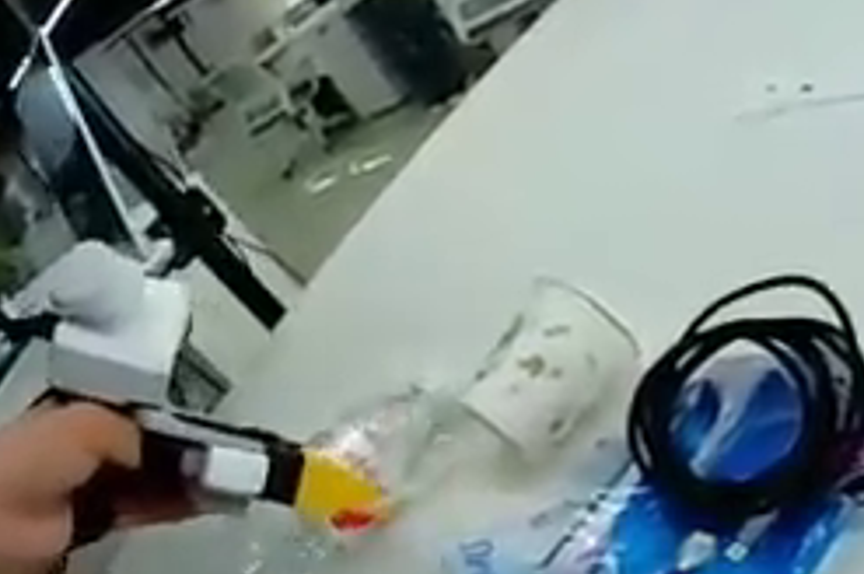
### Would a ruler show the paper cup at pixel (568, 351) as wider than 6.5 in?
no

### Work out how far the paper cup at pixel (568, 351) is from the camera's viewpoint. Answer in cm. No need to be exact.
36 cm

